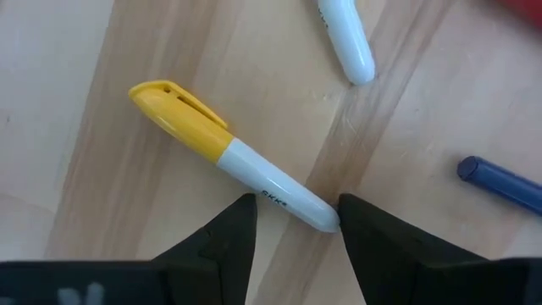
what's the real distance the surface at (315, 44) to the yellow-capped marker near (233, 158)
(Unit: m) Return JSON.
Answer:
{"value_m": 0.047}
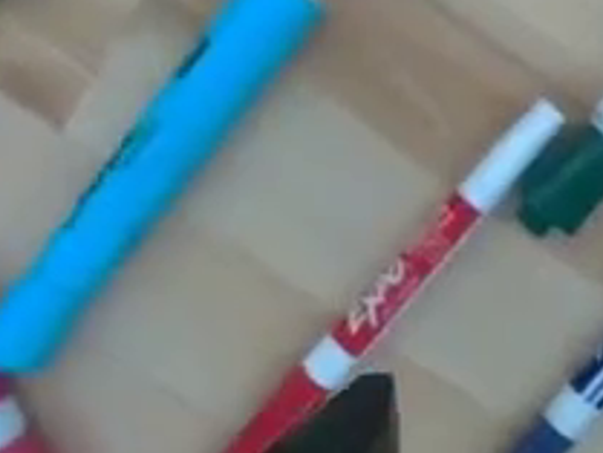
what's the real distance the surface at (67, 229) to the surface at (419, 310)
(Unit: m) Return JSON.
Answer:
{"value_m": 0.087}
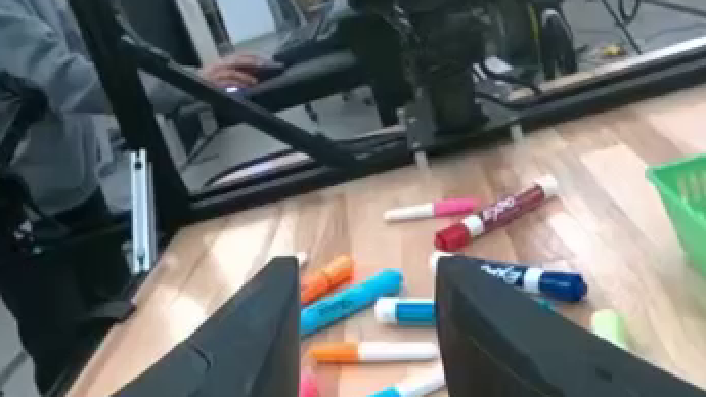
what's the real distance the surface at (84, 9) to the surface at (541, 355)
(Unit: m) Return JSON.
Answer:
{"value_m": 0.739}
